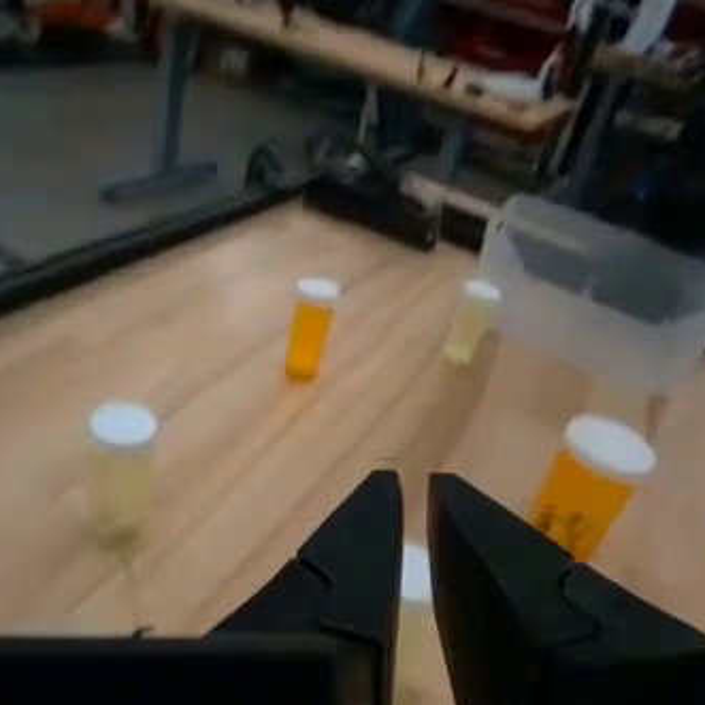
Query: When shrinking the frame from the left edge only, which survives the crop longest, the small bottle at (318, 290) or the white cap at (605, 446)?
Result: the white cap
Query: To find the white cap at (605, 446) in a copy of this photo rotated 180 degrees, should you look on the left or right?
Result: left
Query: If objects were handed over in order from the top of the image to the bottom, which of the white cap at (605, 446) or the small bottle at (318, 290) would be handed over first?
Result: the small bottle
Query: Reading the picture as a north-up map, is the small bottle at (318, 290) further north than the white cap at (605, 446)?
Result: yes
